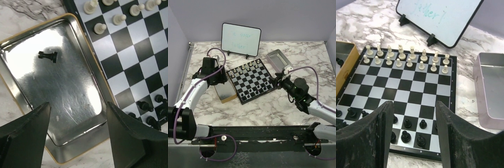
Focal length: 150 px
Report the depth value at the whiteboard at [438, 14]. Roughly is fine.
Approx. 46cm.
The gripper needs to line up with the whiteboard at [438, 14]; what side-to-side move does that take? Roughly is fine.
6cm right.
